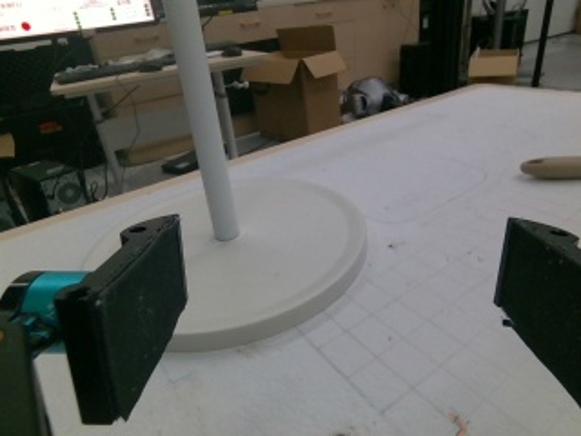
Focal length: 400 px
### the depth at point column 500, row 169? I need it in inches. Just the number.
14.7

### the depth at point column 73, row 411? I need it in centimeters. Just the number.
19.2

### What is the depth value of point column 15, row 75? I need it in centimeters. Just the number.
234.9

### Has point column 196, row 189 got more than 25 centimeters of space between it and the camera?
Yes.

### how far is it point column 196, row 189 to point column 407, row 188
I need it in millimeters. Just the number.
214

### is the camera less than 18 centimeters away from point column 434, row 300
No.

